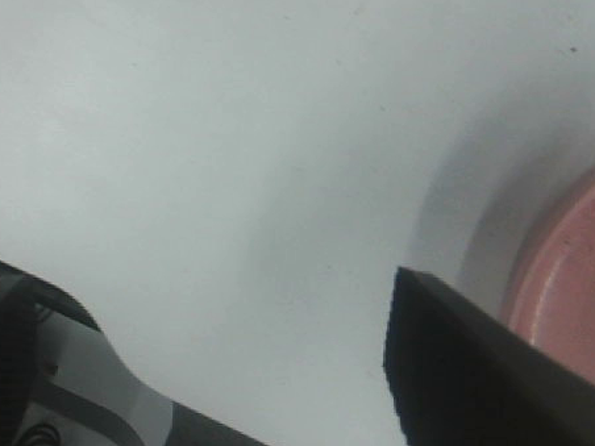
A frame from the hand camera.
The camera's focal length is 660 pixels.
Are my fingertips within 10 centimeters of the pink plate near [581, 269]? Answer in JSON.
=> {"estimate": false}
